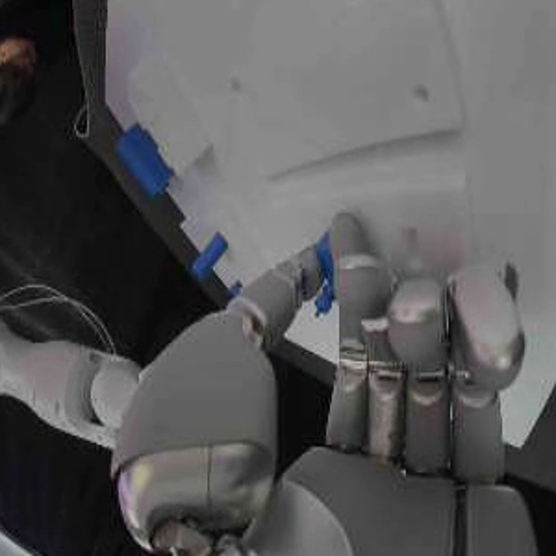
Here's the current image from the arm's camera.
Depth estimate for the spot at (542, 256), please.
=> Roughly 2.4 inches.
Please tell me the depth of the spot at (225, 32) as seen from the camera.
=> Roughly 3.8 inches.
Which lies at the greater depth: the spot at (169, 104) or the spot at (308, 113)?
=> The spot at (169, 104).
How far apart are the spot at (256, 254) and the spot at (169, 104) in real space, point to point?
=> Roughly 4.9 inches.
